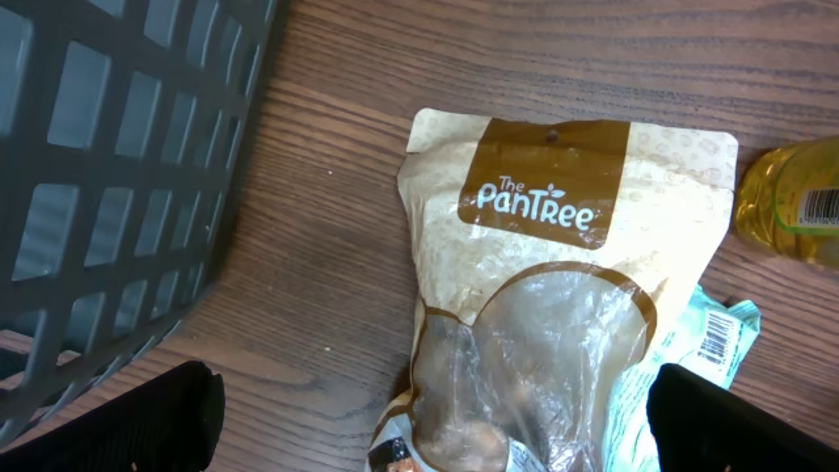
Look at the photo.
**Question:** Looking down the gripper's axis, how far ahead of the tips is the teal packet?
**Answer:** 100 millimetres more.

**Question:** On which side, left or right, of the fingers is the teal packet?
**Answer:** Right, no doubt.

**Question:** L/R offset to the tan snack bag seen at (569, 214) from the tips?
**Answer:** 68 millimetres to the right.

**Question:** Does the TCP fall short of the tan snack bag after 74 millimetres along its heading?
**Answer:** yes

